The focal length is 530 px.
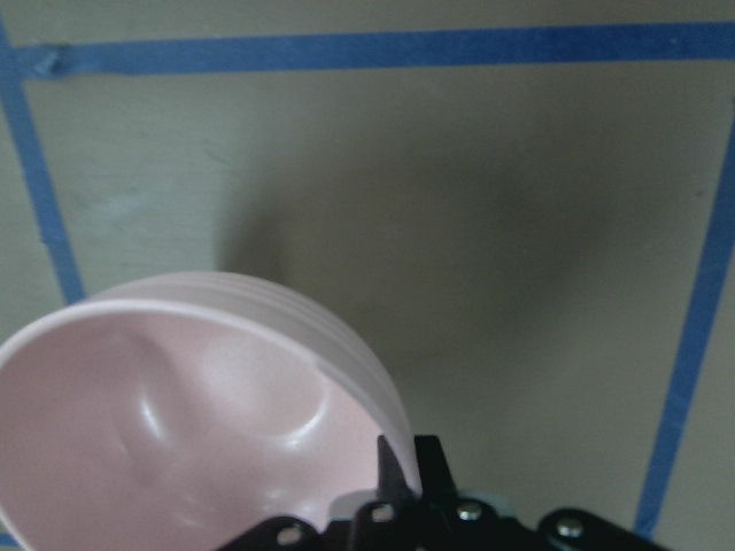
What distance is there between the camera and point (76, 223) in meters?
0.198

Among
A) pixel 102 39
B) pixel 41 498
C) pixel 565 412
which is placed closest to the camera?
pixel 41 498

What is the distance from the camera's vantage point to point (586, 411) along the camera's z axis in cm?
21.2

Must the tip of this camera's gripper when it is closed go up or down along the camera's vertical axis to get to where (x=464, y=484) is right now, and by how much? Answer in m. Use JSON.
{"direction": "down", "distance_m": 0.034}

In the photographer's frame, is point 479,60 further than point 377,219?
No

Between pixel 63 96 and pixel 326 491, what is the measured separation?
0.161 metres

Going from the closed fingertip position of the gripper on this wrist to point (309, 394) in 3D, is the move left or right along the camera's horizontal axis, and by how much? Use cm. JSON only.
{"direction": "left", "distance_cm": 3.3}

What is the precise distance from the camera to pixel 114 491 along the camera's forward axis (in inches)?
6.37

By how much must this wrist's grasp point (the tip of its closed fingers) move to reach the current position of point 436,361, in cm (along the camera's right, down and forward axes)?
(1.4, -2.5, 4.7)

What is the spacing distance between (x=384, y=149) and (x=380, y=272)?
4.4 centimetres

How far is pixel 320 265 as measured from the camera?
19.5 cm

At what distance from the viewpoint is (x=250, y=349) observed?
7.04 inches

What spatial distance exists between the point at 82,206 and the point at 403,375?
136 mm

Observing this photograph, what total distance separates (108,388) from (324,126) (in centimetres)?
10.5

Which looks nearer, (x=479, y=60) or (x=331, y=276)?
(x=479, y=60)

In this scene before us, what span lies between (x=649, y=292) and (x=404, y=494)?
119 mm

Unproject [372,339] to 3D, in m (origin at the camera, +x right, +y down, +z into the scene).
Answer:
(0.001, 0.024, 0.206)

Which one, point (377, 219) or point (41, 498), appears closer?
point (41, 498)

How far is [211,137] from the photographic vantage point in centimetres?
17.8

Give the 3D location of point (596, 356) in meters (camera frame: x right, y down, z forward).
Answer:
(0.085, 0.030, 0.200)

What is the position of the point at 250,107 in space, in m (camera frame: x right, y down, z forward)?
(-0.038, -0.055, 0.173)

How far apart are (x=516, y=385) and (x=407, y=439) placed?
0.293ft

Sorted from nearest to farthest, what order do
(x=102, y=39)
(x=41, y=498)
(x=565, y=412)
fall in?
(x=41, y=498) < (x=102, y=39) < (x=565, y=412)

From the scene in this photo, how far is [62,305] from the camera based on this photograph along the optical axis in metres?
0.216

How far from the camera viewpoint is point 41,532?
5.61 inches

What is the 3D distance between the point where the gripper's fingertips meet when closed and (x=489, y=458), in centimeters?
8.0

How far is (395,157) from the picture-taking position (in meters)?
0.175
